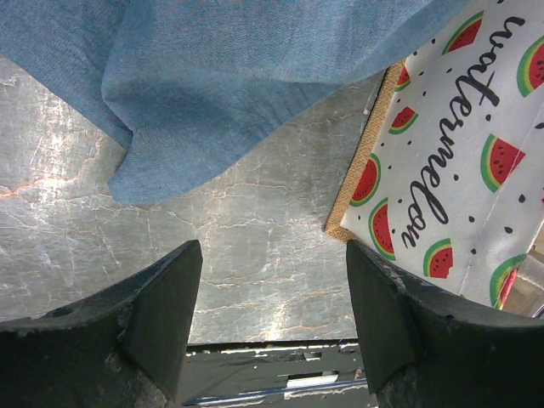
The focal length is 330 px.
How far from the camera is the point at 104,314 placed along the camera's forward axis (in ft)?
0.229

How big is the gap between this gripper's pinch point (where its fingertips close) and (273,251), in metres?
0.145

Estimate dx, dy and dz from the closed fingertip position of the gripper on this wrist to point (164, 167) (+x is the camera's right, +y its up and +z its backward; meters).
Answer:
(-0.062, 0.040, -0.040)

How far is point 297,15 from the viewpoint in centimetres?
16.0

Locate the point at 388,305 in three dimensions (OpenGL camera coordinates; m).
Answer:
(0.031, -0.029, -0.093)

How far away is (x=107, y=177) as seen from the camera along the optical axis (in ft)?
0.714

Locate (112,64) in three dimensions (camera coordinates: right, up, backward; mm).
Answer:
(-85, 72, -169)

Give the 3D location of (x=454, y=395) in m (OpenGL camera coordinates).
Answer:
(0.035, -0.038, -0.064)

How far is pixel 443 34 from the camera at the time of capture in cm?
24.0

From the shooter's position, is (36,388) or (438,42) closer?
(36,388)

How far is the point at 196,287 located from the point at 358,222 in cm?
17.7

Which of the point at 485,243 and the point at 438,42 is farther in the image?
the point at 438,42

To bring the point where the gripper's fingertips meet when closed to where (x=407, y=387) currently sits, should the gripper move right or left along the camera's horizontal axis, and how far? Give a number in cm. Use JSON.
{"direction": "right", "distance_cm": 3.4}

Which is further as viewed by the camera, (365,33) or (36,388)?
(365,33)

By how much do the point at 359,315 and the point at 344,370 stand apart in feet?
1.057

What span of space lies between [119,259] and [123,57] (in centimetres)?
14.3

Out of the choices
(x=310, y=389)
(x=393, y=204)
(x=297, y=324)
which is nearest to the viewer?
(x=393, y=204)

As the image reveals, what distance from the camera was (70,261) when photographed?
0.750 feet

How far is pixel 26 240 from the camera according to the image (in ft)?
0.699

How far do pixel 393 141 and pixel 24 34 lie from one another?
240 millimetres

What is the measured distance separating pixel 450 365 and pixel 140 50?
0.175m

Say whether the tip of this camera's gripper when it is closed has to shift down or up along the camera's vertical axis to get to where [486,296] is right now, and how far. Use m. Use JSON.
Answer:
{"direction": "down", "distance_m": 0.031}

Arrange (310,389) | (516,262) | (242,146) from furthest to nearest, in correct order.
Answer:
(310,389) > (242,146) > (516,262)

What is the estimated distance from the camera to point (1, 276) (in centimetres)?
21.5

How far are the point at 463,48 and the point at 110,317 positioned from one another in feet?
0.828

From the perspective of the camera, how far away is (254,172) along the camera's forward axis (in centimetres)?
25.7

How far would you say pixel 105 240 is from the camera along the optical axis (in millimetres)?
233
